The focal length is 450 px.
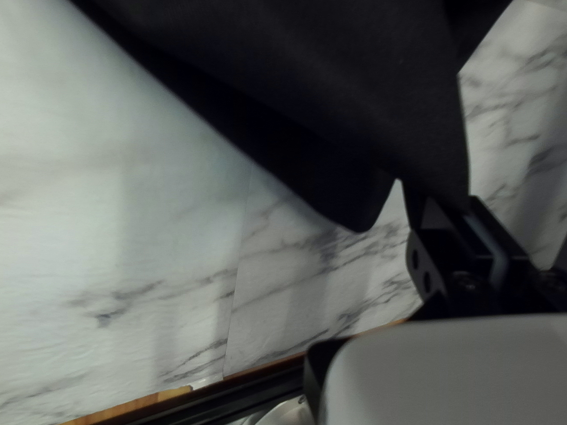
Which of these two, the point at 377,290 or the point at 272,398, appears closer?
the point at 272,398

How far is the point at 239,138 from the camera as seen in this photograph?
9.31 inches

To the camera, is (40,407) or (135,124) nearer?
(135,124)

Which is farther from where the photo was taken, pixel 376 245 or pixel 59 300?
pixel 376 245

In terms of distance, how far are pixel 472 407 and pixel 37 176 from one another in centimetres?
18.8

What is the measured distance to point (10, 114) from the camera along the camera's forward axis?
0.177 metres

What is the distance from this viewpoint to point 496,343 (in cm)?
7.7

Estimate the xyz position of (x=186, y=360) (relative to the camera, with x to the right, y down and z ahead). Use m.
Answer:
(-0.061, 0.094, 0.282)

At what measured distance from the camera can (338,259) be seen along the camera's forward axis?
1.077ft

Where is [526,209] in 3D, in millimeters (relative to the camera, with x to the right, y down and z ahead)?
(245, -2, 468)

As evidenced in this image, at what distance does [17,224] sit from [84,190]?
3.1 cm

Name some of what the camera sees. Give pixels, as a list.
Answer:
- t-shirt [314,78]

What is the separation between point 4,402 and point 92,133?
0.145 meters

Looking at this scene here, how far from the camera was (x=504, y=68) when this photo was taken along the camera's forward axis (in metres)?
0.353

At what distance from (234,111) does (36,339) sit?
150 millimetres

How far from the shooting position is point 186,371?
0.286 metres

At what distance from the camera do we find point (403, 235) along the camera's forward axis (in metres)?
0.364

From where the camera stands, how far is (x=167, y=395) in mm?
285
